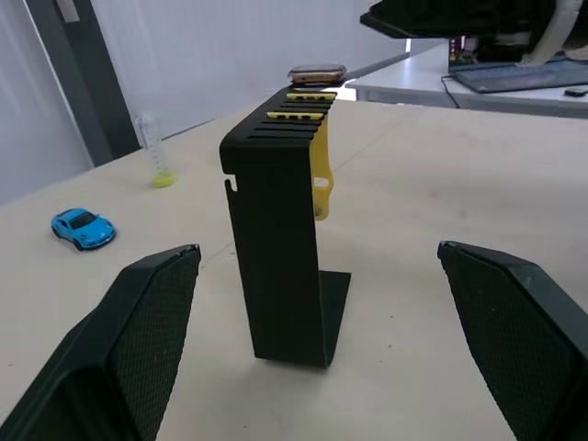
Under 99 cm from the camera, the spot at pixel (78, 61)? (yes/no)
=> Yes.
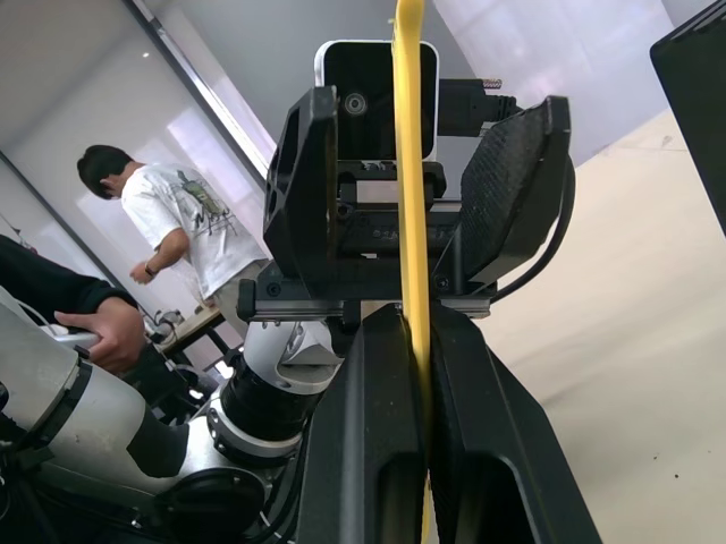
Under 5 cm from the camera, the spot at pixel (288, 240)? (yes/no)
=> No.
